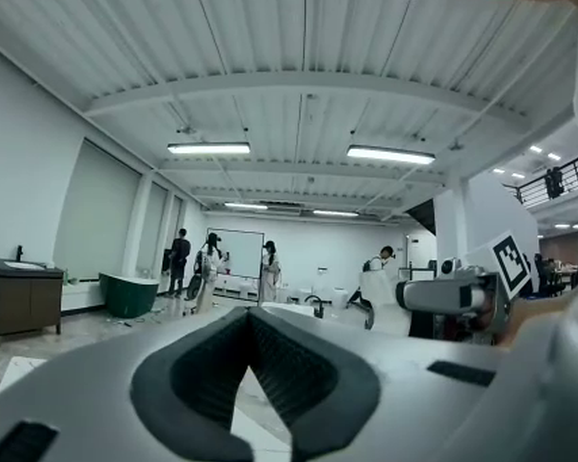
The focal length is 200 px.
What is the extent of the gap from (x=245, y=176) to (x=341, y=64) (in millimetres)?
3010

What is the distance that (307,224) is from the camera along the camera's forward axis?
488.9 centimetres

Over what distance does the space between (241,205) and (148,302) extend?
285.1cm

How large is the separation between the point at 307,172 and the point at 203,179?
2.33 metres

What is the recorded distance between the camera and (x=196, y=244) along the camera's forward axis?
4681 mm

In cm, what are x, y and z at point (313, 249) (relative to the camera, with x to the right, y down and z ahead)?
(57.3, 44.5, 487.0)

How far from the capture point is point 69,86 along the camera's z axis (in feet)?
3.97

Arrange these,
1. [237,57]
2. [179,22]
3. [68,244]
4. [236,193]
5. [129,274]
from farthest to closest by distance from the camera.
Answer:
[236,193], [129,274], [68,244], [237,57], [179,22]

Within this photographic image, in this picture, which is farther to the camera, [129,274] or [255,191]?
[255,191]

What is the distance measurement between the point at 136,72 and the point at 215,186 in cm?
317.9

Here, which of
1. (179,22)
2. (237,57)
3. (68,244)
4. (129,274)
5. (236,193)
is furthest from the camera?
(236,193)

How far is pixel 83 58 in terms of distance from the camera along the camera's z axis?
0.99 m

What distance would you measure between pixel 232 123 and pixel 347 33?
1812 mm

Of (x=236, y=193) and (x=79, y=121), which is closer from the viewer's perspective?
(x=79, y=121)

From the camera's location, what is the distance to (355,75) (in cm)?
162.6

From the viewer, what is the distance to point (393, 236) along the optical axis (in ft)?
16.63

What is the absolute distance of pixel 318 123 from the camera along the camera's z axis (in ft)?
8.22

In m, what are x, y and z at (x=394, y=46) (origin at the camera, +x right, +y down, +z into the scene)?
(0.984, -1.499, 1.296)

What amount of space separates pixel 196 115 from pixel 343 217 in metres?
3.89

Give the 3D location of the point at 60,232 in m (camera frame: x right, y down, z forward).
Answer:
(-3.159, 0.121, 1.789)

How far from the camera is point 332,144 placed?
2.98m

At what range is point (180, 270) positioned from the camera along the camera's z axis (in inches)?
170.58

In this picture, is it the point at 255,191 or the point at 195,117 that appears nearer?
the point at 195,117
